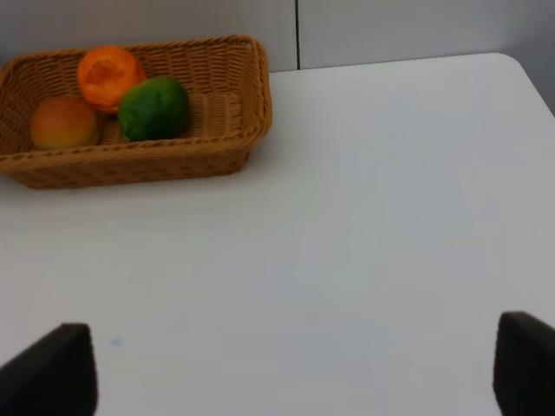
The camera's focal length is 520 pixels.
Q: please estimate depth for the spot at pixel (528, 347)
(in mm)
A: 104 mm.
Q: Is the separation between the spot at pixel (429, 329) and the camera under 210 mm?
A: no
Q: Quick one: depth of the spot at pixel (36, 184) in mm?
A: Depth: 529 mm.
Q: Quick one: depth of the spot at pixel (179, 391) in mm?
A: It's roughly 391 mm from the lens.
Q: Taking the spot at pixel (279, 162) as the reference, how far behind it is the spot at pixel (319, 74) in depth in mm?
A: Roughly 111 mm.
